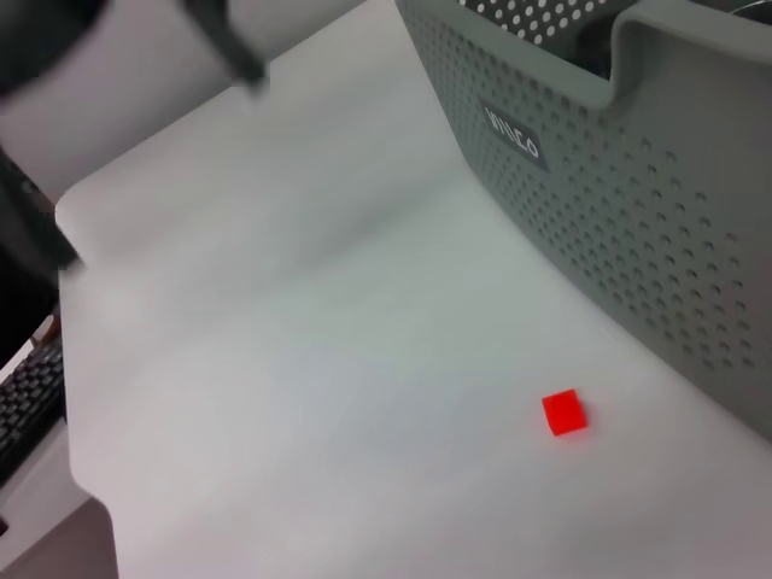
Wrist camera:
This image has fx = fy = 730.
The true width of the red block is 0.7 inches.
